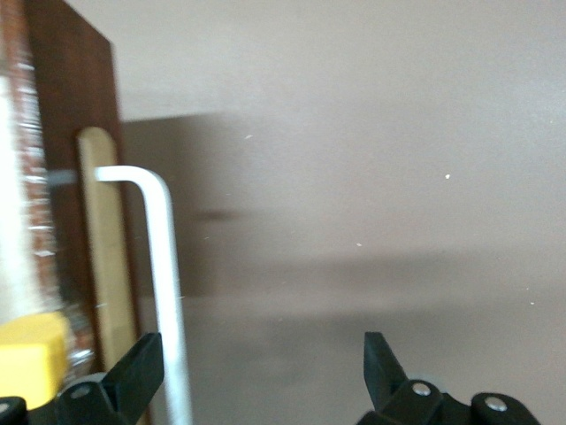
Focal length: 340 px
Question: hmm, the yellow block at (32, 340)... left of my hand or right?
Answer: Left!

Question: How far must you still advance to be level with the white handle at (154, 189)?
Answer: It's 2 centimeters.

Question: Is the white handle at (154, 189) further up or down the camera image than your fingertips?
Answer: In the camera image, the white handle at (154, 189) appears further up.

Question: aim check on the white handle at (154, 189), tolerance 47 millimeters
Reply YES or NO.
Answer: NO

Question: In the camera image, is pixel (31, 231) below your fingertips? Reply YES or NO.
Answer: NO.

